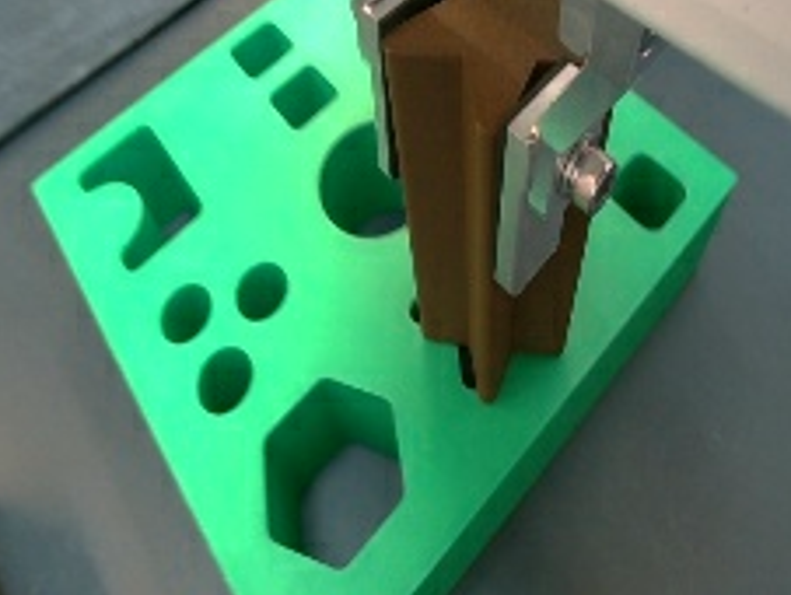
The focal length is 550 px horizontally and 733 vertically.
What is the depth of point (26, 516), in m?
0.242
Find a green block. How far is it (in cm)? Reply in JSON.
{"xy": [225, 239], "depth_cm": 23.5}
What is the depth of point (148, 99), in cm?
27.4
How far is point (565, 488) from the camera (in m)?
0.232
